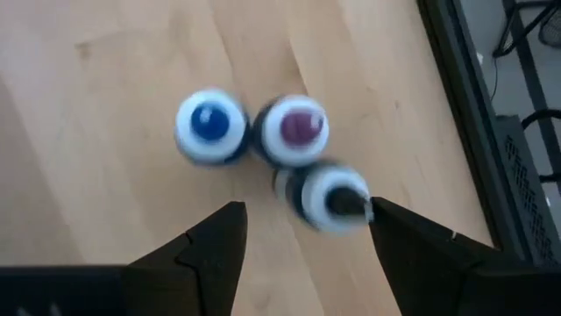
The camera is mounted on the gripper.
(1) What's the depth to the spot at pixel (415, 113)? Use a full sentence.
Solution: The estimated depth of the spot at pixel (415, 113) from the camera is 0.237 meters.
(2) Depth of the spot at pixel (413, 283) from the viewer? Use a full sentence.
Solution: From the viewpoint of this photo, the spot at pixel (413, 283) is 0.076 meters away.
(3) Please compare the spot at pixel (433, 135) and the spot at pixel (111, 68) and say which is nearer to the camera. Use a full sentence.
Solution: Comparing the spot at pixel (433, 135) and the spot at pixel (111, 68), the smaller distance from the camera belongs to the spot at pixel (111, 68).
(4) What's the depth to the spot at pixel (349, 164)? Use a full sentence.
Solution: From where the picture was taken, the spot at pixel (349, 164) is about 0.227 meters away.
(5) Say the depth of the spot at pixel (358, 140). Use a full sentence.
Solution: Relative to the camera, the spot at pixel (358, 140) sits at a depth of 0.228 meters.
